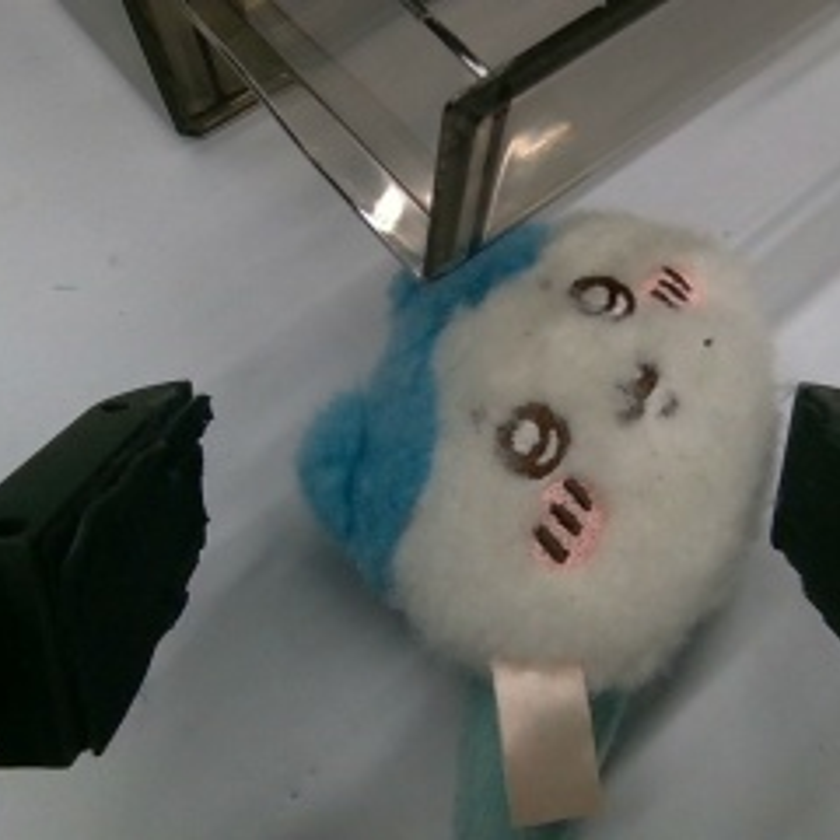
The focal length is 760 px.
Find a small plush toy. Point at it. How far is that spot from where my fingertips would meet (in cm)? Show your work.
Where the fingertips would meet: at (509, 434), depth ~ 11.2 cm
Small plush toy: at (537, 467), depth ~ 8.5 cm
Ahead = object depth - fingertip depth = 8.5 - 11.2 = -2.7 cm
Right of the fingertips ~ 0.1 cm
Down from the fingertips ~ 0.3 cm
Straight-line distance = sqrt(ahead**2 + right**2 + down**2) = sqrt((-2.7)**2 + 0.1**2 + 0.3**2) = 2.7 cm
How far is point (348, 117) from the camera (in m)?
0.10
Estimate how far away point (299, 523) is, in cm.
11.4
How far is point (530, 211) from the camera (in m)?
0.09
